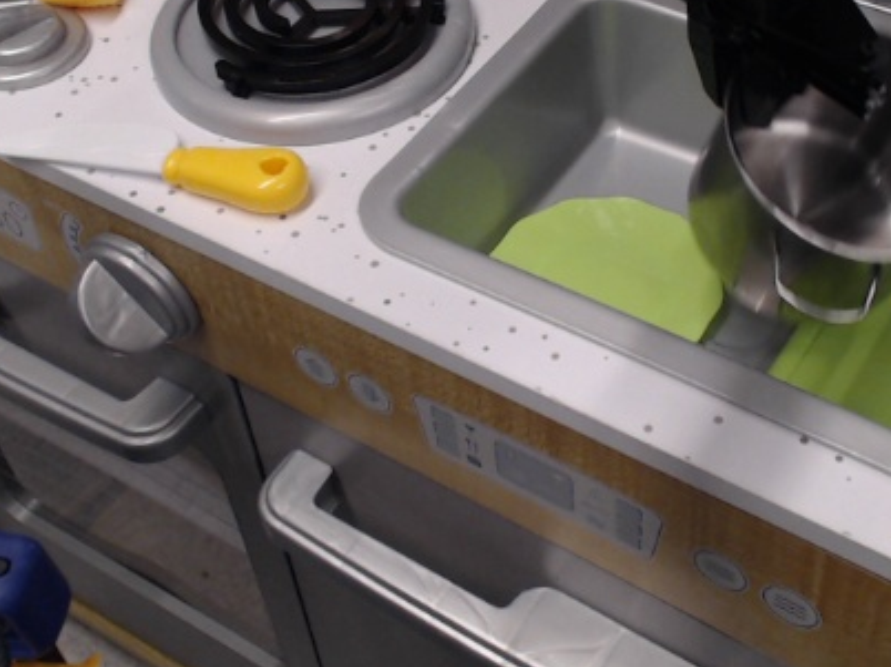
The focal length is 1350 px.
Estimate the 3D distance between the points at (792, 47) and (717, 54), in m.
0.037
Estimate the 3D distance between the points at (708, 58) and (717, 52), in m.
0.005
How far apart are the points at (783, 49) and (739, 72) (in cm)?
5.5
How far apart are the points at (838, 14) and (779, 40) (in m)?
0.024
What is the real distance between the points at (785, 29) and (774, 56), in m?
0.015
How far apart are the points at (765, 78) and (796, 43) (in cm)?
1.9
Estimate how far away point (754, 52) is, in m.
0.457
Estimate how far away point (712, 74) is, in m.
0.491
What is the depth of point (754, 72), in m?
0.464
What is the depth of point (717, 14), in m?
0.466
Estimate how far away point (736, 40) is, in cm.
48.7
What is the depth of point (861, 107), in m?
0.449
